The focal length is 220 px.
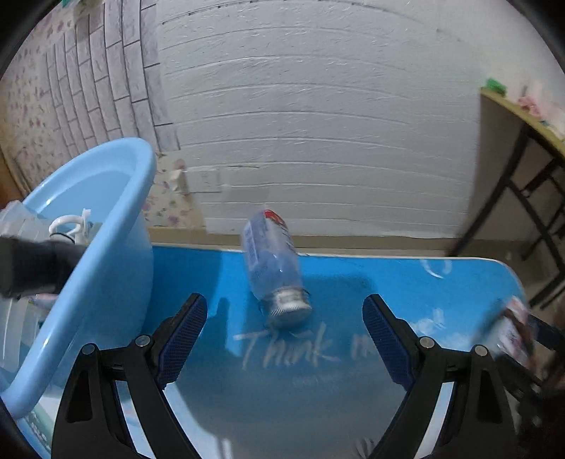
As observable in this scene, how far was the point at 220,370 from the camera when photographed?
11.2cm

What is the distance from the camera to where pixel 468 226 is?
0.709 meters

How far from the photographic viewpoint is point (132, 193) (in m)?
0.075

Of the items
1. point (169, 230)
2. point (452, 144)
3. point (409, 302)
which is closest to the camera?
point (409, 302)

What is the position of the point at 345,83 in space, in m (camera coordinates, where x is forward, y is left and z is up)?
(0.408, -0.145, 0.364)

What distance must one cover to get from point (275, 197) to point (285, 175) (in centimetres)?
9.0

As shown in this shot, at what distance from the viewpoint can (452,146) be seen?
47.5cm

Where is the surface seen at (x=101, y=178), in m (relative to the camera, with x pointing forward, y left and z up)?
(0.153, 0.181, 0.057)

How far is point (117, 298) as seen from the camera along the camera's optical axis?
0.083 meters

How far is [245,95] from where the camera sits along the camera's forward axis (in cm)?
44.7

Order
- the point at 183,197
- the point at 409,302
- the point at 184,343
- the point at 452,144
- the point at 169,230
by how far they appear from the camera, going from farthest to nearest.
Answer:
1. the point at 169,230
2. the point at 183,197
3. the point at 452,144
4. the point at 409,302
5. the point at 184,343

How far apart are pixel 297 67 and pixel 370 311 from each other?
20.29 inches

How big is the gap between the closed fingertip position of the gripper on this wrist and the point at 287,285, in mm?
13

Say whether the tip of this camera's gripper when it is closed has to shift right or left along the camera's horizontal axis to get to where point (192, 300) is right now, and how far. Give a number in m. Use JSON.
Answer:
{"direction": "left", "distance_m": 0.045}

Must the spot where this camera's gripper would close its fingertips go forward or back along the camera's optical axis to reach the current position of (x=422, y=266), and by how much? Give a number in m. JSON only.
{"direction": "forward", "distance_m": 0.031}

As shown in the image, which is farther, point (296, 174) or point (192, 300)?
point (296, 174)

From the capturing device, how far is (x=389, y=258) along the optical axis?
168 millimetres

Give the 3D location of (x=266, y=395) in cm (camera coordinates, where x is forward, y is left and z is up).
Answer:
(10.2, 1.0, -9.3)

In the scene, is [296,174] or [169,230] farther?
[169,230]

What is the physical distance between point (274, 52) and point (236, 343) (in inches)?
21.23

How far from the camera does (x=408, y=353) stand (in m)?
0.062

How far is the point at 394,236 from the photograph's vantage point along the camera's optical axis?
31.21 inches

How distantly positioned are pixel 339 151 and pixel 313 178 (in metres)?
0.116

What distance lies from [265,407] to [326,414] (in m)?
0.036

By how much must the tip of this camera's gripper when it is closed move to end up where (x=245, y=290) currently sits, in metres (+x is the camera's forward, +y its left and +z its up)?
(0.021, 0.027, -0.004)

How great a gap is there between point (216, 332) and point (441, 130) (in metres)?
0.697

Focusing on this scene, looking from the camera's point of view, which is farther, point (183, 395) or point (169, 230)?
point (169, 230)
